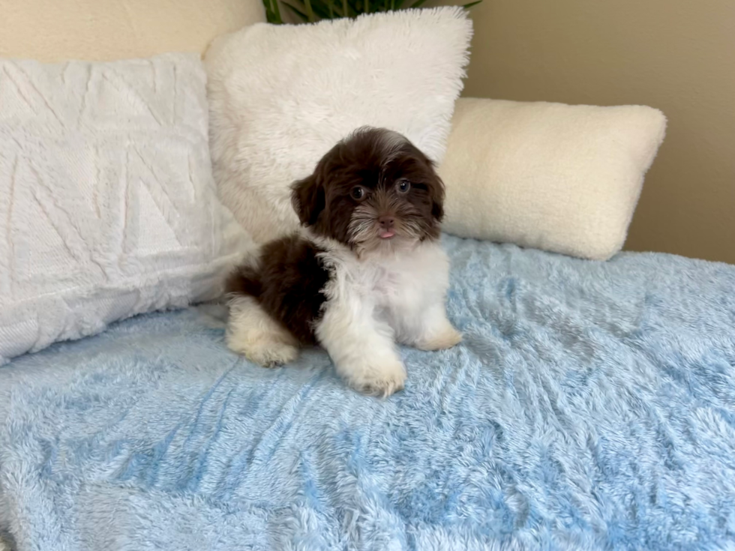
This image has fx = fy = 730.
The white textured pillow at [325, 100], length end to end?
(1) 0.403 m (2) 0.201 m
(1)
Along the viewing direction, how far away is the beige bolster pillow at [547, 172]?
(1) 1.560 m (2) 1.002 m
(2)
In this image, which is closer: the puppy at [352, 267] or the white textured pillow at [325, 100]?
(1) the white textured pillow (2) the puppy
(2)
